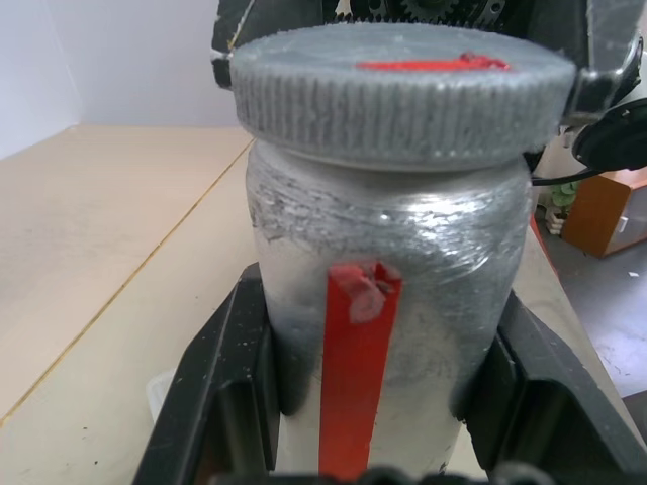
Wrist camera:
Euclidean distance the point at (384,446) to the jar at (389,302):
33 mm
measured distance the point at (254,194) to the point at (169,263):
354 mm
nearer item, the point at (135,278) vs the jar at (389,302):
The jar at (389,302)
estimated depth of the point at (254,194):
60 mm
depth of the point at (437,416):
70 mm
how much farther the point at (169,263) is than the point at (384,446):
312 mm
